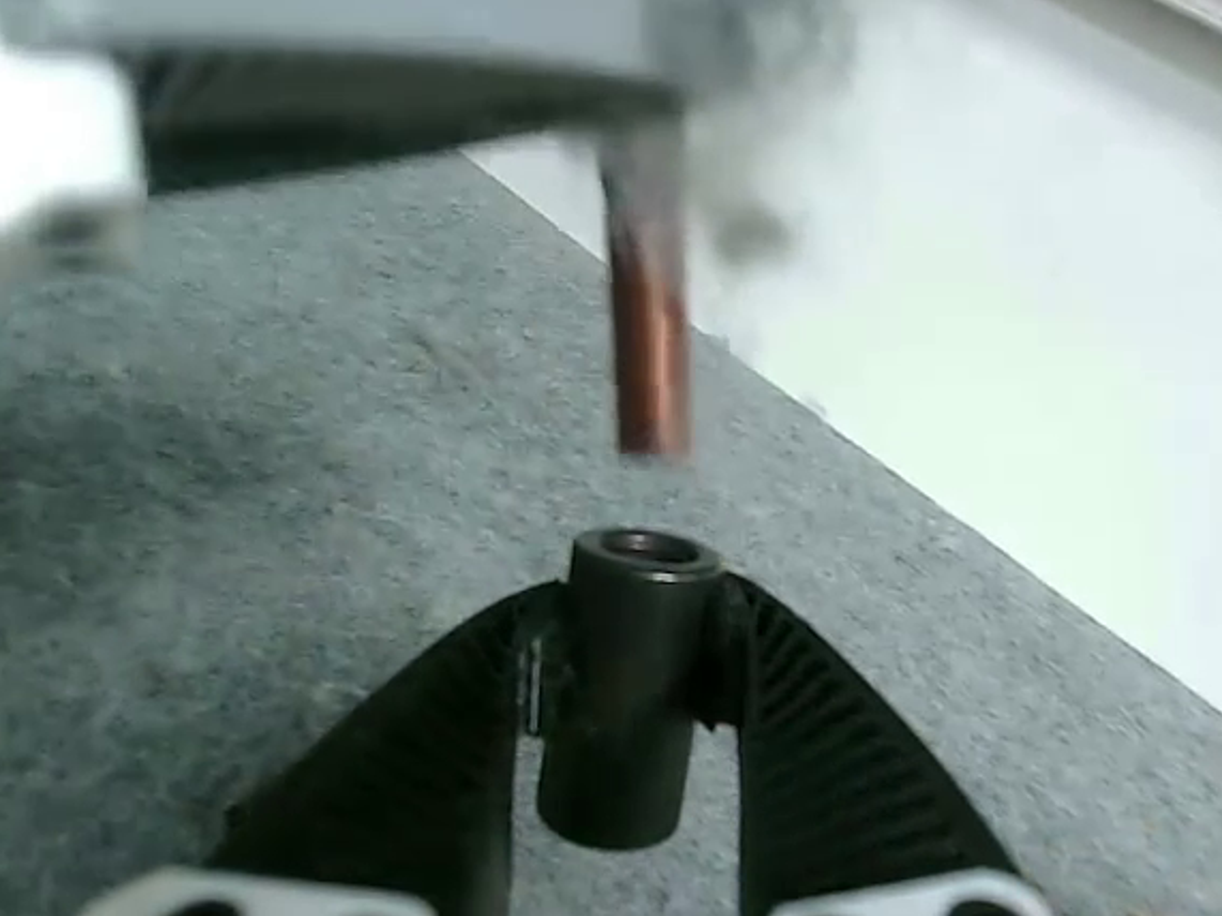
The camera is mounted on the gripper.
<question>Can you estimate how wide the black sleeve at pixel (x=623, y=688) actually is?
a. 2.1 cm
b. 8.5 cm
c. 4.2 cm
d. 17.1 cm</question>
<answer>a.</answer>
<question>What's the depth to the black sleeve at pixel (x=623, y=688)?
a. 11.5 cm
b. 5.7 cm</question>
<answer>a.</answer>
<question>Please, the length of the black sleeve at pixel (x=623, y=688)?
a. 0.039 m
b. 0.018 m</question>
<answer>a.</answer>
